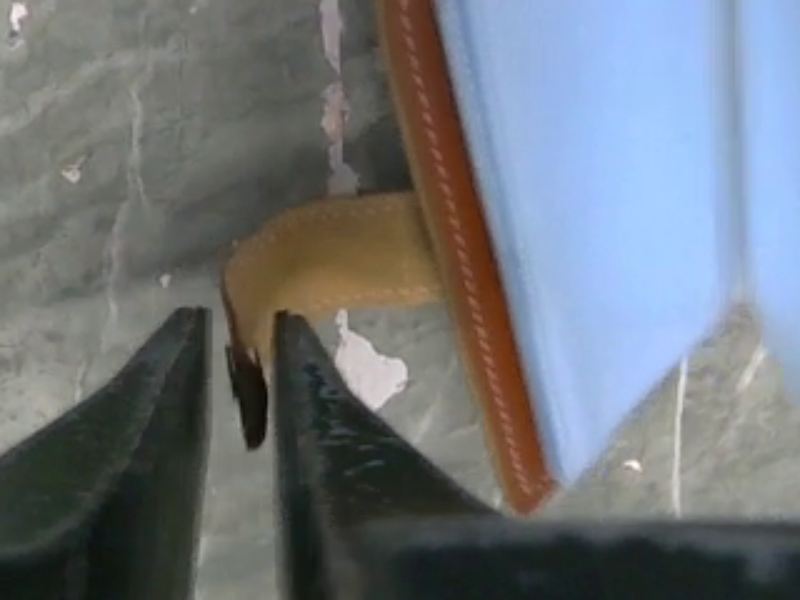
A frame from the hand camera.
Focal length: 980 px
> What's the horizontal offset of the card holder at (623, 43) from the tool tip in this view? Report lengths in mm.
Right by 50mm.
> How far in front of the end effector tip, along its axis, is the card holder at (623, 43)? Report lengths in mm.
32mm.
